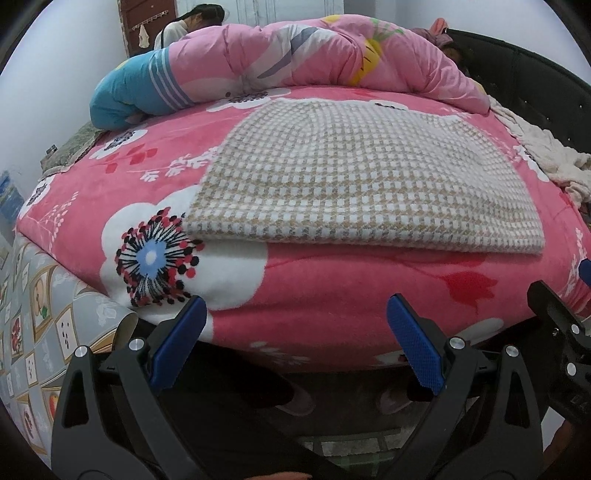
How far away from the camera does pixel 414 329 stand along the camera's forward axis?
77 mm

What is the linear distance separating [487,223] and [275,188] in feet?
0.753

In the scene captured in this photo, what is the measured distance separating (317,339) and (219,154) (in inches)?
8.68

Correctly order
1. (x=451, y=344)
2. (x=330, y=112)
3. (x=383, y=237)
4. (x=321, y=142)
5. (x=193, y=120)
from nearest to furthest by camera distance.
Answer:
(x=451, y=344) → (x=383, y=237) → (x=321, y=142) → (x=330, y=112) → (x=193, y=120)

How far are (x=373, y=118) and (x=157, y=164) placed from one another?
358mm

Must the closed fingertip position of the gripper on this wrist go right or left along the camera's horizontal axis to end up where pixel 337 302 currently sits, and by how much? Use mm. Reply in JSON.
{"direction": "right", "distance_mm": 36}

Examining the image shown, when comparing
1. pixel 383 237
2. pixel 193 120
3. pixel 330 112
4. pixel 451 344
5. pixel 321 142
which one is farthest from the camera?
pixel 193 120

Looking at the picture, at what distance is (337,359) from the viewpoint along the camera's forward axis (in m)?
0.227

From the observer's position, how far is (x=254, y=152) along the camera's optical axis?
0.244 metres

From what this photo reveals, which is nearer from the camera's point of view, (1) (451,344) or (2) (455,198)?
(1) (451,344)

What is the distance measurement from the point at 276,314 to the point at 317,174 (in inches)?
5.51

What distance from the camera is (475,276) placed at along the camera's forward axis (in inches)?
6.95

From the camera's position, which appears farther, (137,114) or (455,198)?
(137,114)

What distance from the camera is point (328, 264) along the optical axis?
0.637 ft

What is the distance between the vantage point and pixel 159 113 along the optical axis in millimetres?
575

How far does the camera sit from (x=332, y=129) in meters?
0.260

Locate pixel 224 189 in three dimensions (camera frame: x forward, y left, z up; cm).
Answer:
(21.9, 7.4, 4.6)

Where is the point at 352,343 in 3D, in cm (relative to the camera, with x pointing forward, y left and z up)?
(19.7, -5.4, -10.5)

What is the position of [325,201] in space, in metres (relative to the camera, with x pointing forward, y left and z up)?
(0.204, -0.026, 0.031)

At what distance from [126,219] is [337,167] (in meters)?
0.272

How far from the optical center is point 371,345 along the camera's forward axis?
0.644 ft

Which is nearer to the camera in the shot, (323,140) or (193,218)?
(193,218)

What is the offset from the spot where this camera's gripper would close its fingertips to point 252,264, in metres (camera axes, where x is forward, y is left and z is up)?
(0.070, 0.039, 0.008)

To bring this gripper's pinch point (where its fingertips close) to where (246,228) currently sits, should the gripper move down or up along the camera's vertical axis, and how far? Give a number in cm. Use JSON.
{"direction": "up", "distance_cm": 4.0}

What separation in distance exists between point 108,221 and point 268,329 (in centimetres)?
26.7

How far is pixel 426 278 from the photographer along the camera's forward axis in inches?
7.24

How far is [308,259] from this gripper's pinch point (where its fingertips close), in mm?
69
